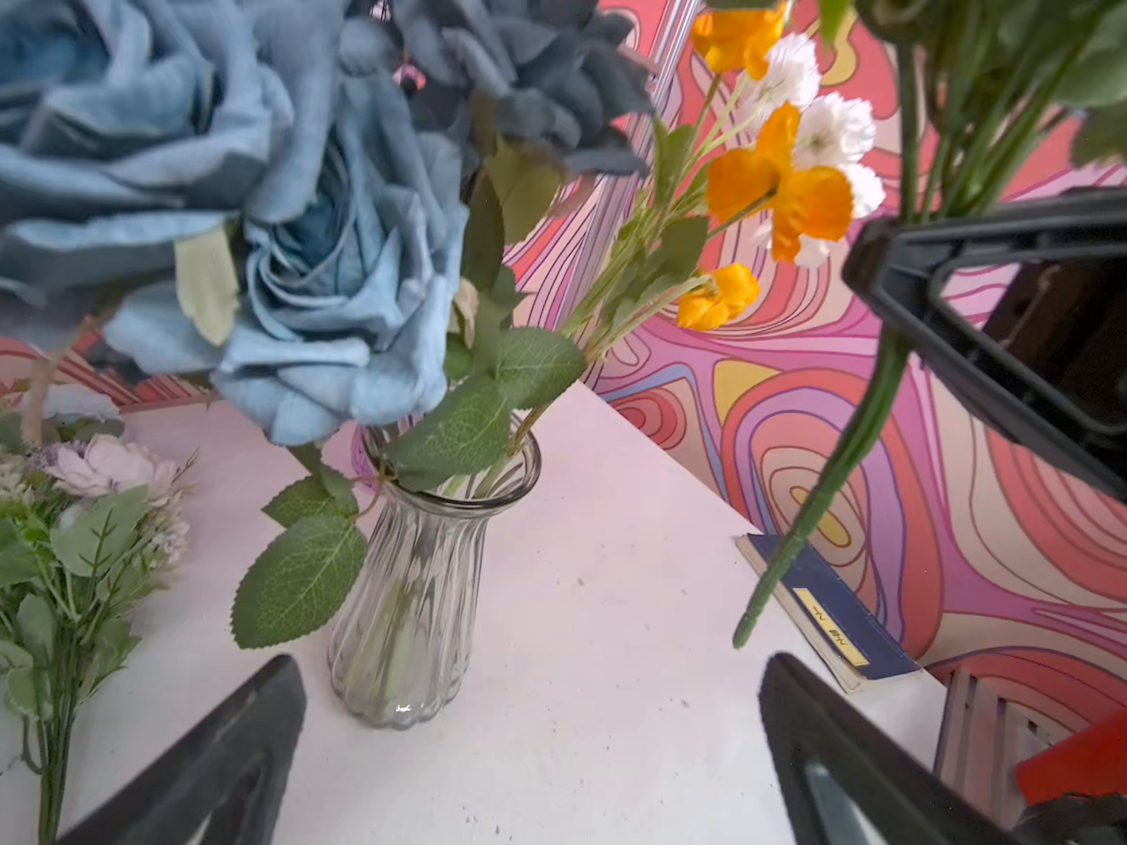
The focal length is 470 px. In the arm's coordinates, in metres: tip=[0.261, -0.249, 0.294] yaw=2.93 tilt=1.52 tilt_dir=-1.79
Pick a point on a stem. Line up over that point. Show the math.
Stem: at (890, 365)
Going straight down, the gripper lands: below the picture
Offset right in the picture ≈ 0.084 m
Offset up in the picture ≈ 0.062 m
Picture right, in the arm's axes = (cos(yaw), sin(yaw)) = (cos(2.93), sin(2.93)) = (-0.978, 0.210)
Picture up, in the arm's axes = (-sin(yaw), cos(yaw)) = (-0.210, -0.978)
Move = offset right * picture right + offset up * picture up = 0.084 * (-0.978, 0.210) + 0.062 * (-0.210, -0.978) = (-0.095, -0.043) m
Target = tip + move = (0.261, -0.249) + (-0.095, -0.043) = (0.166, -0.292) m
Distance to move = sqrt((-0.095)^2 + (-0.043)^2) = 0.104 m
Lined up to begin with (within 0.02 m)? 0.104 >= 0.02, so no
